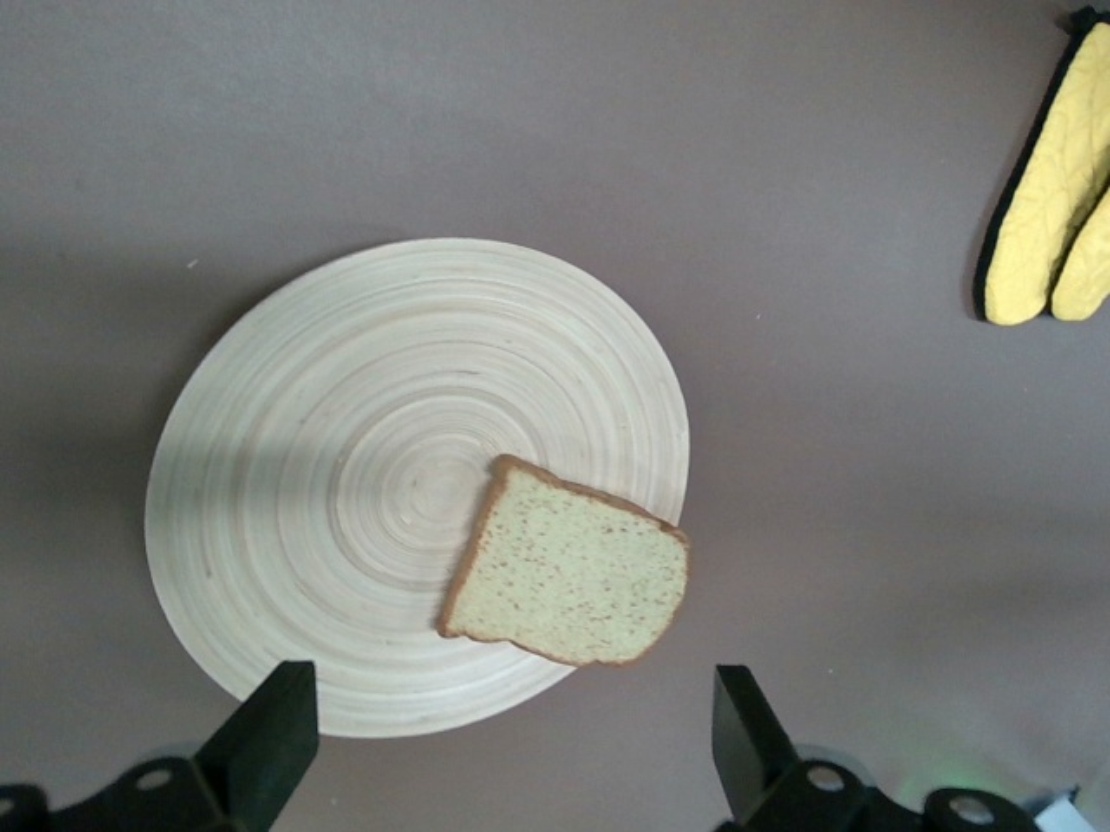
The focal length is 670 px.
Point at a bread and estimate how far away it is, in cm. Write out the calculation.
Pixel: (569, 565)
Endpoints: (543, 655), (602, 490)
Size in pixels = √((602 − 543)² + (655 − 490)²) = 175 px
Physical size ≈ 11.1 cm
Depth = focal length × physical size ÷ size in pixels = 670 × 11.1 ÷ 175 = 42.5 cm
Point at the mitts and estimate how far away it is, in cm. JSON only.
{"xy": [1051, 191], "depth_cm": 52.0}
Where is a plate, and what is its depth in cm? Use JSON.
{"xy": [328, 467], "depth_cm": 36.0}
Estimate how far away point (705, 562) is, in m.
0.519
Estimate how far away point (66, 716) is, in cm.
35.6
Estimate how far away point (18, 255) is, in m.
0.283
